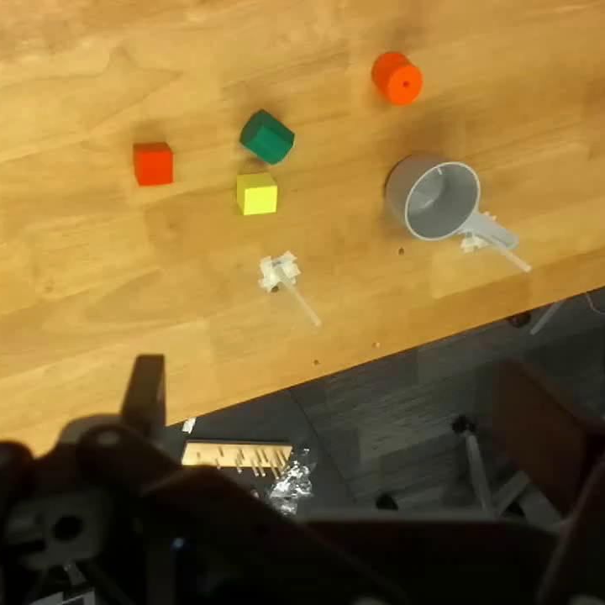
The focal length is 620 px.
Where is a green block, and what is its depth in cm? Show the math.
Pixel: (267, 137)
Edge pixels: (247, 122), (286, 153)
Size in pixels = sqrt((286 - 247)^2 + (153 - 122)^2) = 50 px
Actual size: about 4.7 cm
Distance = focal length * actual size / size in pixels = 620 * 4.7 / 50 = 58.3 cm
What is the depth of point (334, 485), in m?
2.130
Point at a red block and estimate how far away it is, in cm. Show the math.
Pixel: (152, 154)
Edge pixels: (153, 143), (153, 185)
Size in pixels = 185 - 143 = 42 px
Actual size: about 3.8 cm
Distance = focal length * actual size / size in pixels = 620 * 3.8 / 42 = 56.1 cm
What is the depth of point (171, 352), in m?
0.722
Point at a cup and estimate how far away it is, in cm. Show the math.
Pixel: (432, 183)
Edge pixels: (449, 236), (457, 161)
Size in pixels = sqrt((457 - 449)^2 + (236 - 161)^2) = 75 px
Actual size: about 8.1 cm
Distance = focal length * actual size / size in pixels = 620 * 8.1 / 75 = 67.0 cm
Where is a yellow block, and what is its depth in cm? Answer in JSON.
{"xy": [256, 187], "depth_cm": 61.0}
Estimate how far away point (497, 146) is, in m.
0.693
